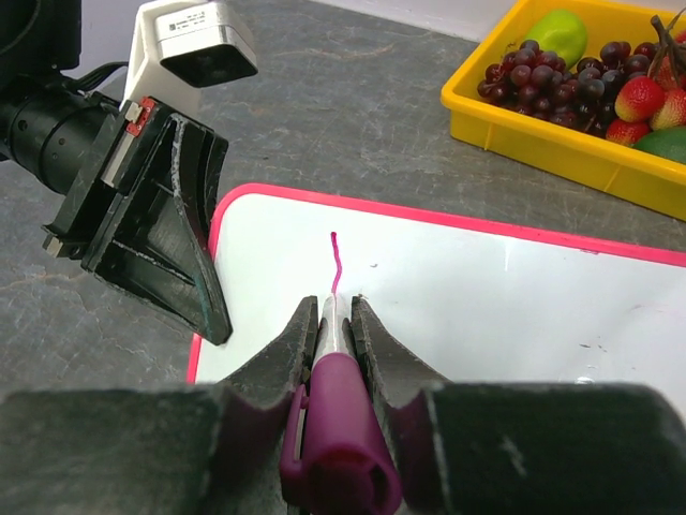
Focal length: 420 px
Does the spot at pixel 273,190 fall at a range of less than 0.093 metres from the camera?
A) No
B) Yes
Answer: A) No
Does the spot at pixel 173,291 fall at a range of less than 0.5 metres from the camera?
A) No
B) Yes
Answer: B) Yes
Does the spot at pixel 420,38 fall at a range of less than 1 metre from the camera?
A) Yes
B) No
Answer: A) Yes
Does the spot at pixel 577,442 fall at a range of less than 0.019 metres from the camera?
A) No
B) Yes
Answer: A) No
Does the spot at pixel 474,142 fall at a range of less than 1 metre from the camera?
A) Yes
B) No
Answer: A) Yes
Does the spot at pixel 620,127 fall at a range of less than 0.8 metres from the camera?
A) No
B) Yes
Answer: B) Yes
